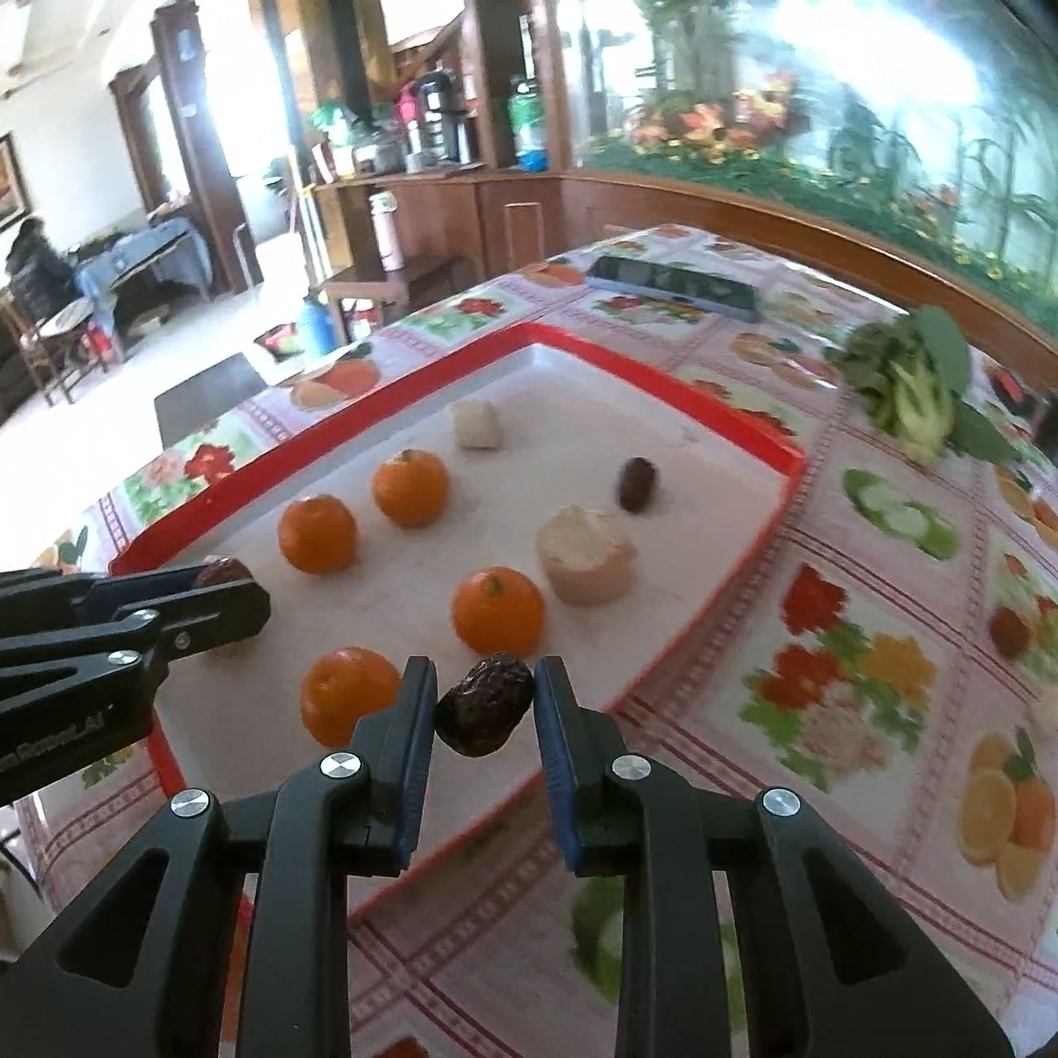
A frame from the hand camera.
**Question:** Determine whether the dark fruit at (488, 703) is narrower than 0.27 in.
**Answer:** nope

**Question:** Estimate the physical length of the dark fruit at (488, 703) from the picture. Report lengths in inches.
**Answer:** That's around 1.0 in.

**Question:** Please tell me the depth of the dark fruit at (488, 703) as seen from the camera. Report lengths in inches.
**Answer:** About 4.4 in.

**Question:** Tell me the distance between the camera and the red-rimmed white tray at (579, 405). Report lengths in inches.
**Answer:** Approximately 11.1 in.

